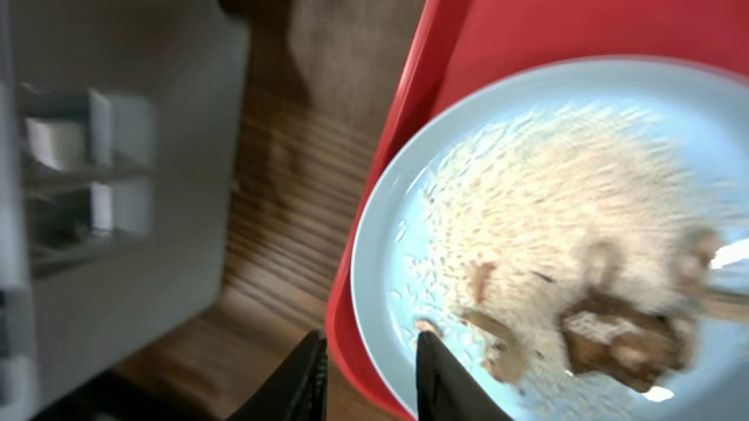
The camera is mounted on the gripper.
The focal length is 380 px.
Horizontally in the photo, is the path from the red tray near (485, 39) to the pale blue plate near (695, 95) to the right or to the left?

Right

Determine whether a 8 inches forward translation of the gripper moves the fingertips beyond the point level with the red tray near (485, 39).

Yes

